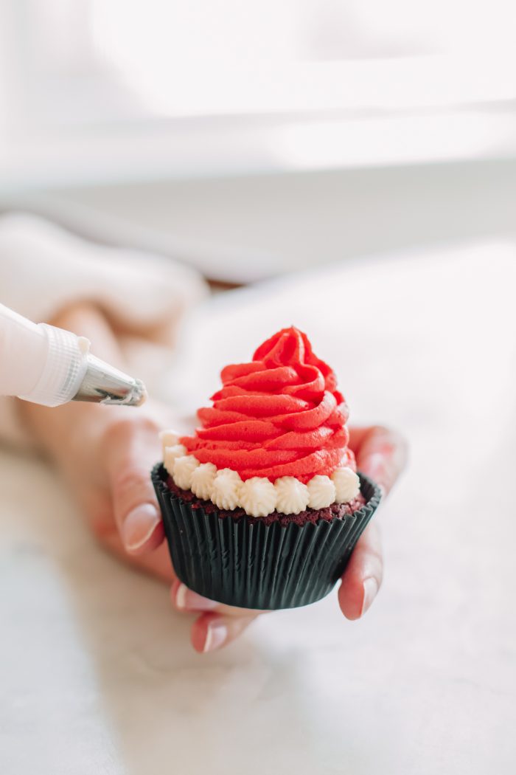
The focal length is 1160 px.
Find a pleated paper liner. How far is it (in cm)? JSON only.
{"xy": [259, 552], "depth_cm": 37.3}
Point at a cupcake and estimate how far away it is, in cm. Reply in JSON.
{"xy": [265, 483], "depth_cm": 36.6}
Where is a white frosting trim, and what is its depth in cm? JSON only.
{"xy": [259, 486], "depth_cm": 36.3}
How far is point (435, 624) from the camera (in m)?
0.428
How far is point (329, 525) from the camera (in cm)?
37.1
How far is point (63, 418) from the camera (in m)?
0.528
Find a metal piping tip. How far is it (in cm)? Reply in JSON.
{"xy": [109, 385], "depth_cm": 34.0}
